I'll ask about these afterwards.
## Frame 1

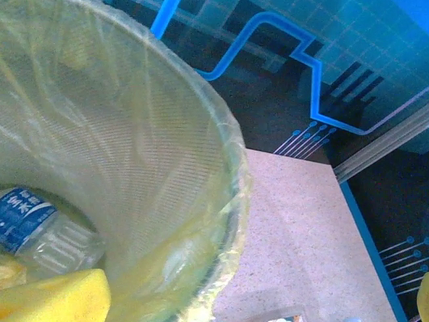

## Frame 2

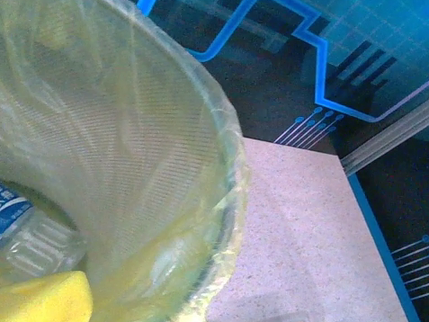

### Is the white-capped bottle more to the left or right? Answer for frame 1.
left

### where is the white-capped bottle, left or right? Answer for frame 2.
left

